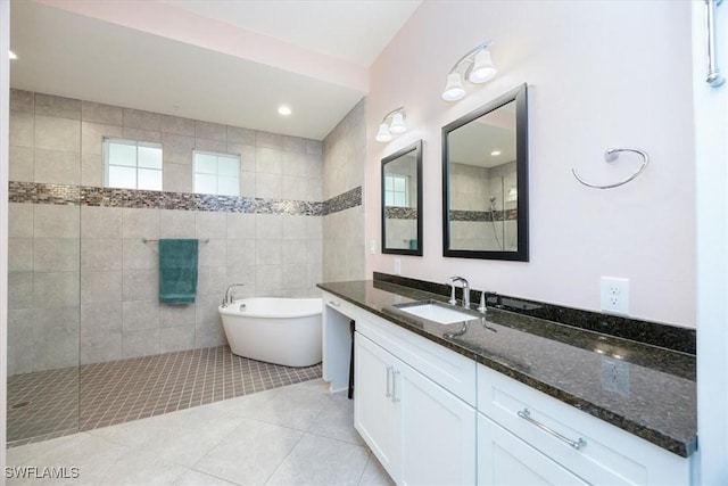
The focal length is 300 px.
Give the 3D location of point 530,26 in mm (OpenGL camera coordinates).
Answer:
(735, 953, -1317)

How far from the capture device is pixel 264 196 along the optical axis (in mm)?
3633

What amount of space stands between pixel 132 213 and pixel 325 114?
2.25 metres

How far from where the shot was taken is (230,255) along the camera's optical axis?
3479mm

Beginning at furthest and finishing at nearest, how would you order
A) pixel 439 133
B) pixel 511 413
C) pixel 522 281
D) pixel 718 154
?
1. pixel 439 133
2. pixel 522 281
3. pixel 511 413
4. pixel 718 154

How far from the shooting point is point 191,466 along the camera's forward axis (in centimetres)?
159

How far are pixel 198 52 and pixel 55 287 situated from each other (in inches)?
86.9

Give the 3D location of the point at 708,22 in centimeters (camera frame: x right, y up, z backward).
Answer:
(59, 38, -51)

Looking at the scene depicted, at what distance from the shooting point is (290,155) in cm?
378

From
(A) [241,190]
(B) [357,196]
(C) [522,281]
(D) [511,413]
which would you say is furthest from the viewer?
(A) [241,190]

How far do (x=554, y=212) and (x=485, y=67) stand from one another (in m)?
0.77

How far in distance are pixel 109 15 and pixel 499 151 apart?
2508 millimetres

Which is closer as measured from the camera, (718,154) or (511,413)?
(718,154)

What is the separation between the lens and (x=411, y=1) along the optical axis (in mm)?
2035

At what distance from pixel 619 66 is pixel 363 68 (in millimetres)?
2182

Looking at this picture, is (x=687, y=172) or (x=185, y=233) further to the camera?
(x=185, y=233)

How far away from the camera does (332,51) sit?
2.53 m

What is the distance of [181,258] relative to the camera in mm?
3193

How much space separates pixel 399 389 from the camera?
1289mm

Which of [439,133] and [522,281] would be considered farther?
[439,133]

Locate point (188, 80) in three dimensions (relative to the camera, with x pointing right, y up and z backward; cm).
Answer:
(-149, 137, -252)

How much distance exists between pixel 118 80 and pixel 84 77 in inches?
9.8

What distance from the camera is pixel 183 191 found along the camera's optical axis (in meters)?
3.27
